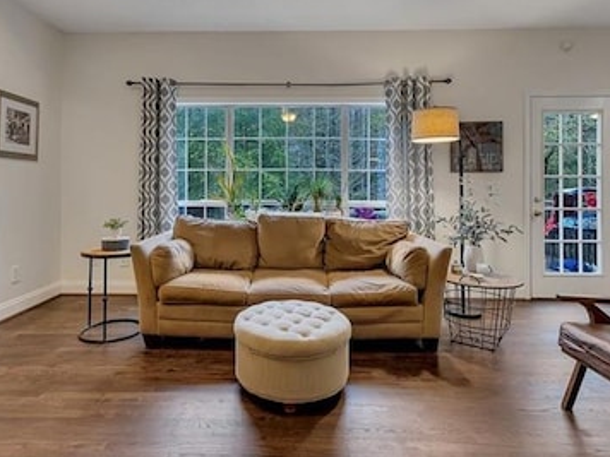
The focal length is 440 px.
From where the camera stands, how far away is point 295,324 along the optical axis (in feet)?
8.11

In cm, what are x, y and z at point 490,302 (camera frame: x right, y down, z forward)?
(174, 66, 433)

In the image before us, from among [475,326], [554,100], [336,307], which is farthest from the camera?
[554,100]

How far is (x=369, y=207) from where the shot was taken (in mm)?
4542

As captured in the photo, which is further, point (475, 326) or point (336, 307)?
point (475, 326)

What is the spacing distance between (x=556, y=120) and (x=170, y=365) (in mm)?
4177

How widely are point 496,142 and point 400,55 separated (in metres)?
1.29

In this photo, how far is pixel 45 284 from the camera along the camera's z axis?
4.17 metres

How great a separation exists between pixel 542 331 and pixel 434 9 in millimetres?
2800

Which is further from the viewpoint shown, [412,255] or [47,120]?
[47,120]

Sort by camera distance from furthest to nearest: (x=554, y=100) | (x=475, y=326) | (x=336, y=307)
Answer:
1. (x=554, y=100)
2. (x=475, y=326)
3. (x=336, y=307)

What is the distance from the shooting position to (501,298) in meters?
3.98

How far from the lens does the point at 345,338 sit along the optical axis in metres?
2.41

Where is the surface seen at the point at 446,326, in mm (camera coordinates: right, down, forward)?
(1124, 755, 3691)

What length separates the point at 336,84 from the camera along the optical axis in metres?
4.32

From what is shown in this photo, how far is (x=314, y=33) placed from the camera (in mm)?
4252

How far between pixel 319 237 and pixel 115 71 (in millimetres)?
2744

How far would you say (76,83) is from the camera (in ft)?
13.9

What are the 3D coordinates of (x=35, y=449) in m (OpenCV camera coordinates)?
(-1.17, 0.94, 1.95)

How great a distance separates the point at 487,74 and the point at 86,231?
172 inches

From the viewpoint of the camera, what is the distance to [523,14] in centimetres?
386

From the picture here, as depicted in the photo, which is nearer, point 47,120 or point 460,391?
point 460,391

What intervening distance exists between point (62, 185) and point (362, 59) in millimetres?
3354
